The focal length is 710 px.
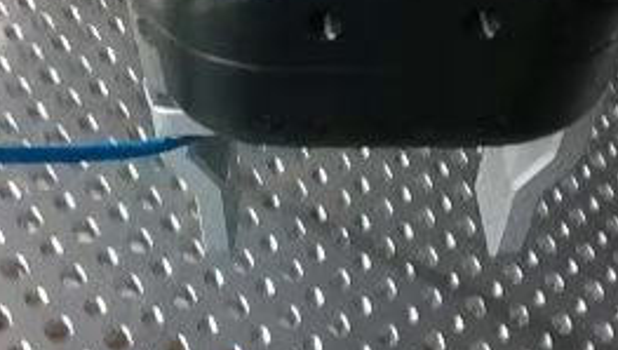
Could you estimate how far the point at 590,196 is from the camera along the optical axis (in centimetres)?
35.7

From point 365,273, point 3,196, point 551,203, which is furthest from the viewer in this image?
point 551,203

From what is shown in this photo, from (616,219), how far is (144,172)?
8.98 inches

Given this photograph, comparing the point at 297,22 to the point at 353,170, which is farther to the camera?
the point at 353,170

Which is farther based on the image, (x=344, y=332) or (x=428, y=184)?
(x=428, y=184)

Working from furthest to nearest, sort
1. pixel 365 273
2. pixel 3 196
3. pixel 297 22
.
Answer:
pixel 365 273, pixel 3 196, pixel 297 22

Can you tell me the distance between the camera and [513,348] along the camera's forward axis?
290 mm

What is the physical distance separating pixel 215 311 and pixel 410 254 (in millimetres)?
89

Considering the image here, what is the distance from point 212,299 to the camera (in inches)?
10.38

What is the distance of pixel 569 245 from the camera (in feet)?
1.091

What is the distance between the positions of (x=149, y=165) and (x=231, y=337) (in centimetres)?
8.0

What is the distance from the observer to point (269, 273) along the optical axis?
27.7 cm

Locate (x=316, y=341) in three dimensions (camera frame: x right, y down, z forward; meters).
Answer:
(0.003, 0.063, 0.266)

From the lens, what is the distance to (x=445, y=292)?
0.296 meters

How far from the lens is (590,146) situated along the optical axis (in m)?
0.380

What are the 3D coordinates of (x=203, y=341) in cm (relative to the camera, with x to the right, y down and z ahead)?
(-3.8, 5.9, 25.3)

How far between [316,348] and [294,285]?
0.086 ft

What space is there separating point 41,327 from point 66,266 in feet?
0.080

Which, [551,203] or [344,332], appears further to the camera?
[551,203]

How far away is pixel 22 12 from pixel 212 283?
153 mm

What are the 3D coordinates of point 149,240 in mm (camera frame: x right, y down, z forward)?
(-61, 25, 271)

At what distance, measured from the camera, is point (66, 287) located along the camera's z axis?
0.250m

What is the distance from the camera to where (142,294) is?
0.256 metres
